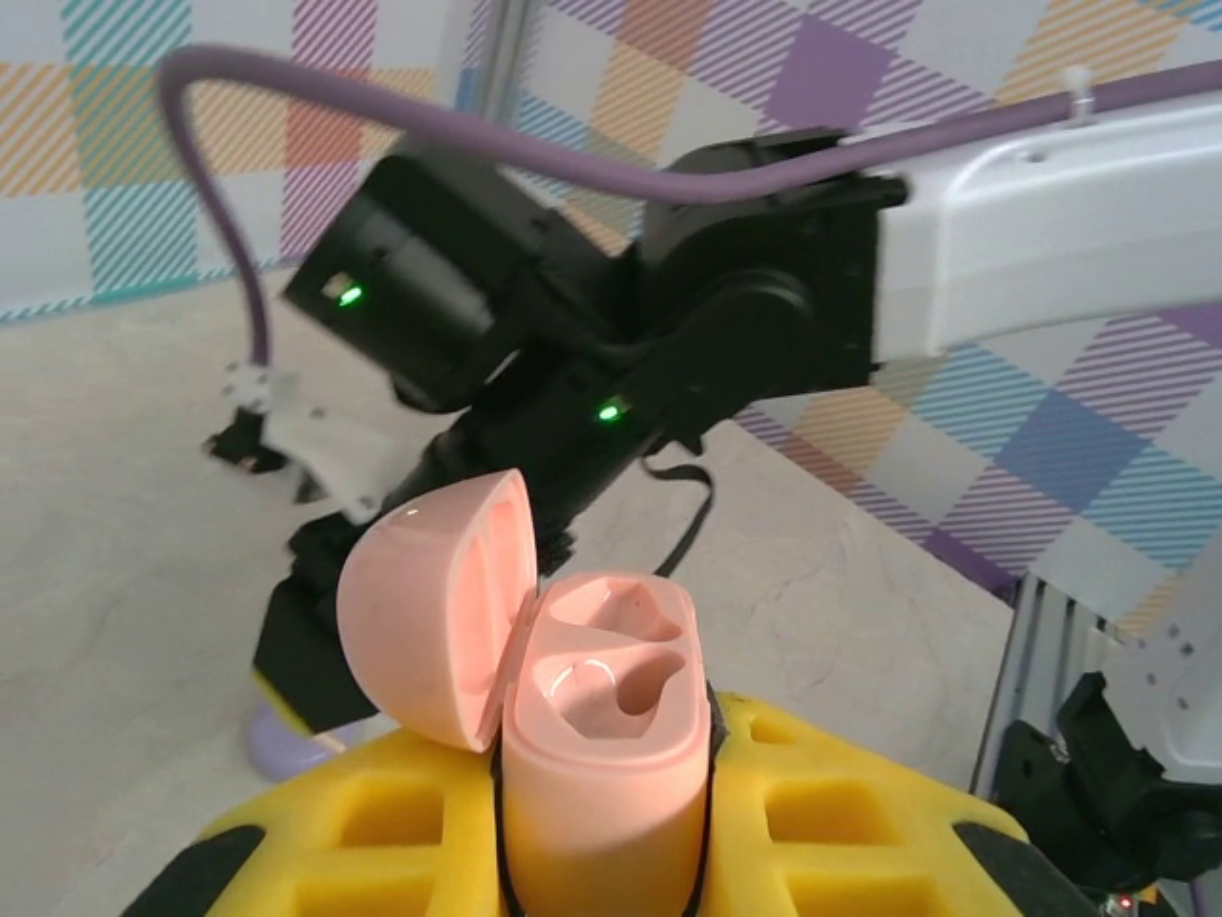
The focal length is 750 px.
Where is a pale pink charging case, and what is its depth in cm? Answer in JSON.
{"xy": [583, 669], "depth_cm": 7.9}
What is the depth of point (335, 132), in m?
0.707
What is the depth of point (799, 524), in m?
0.659
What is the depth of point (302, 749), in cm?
36.0
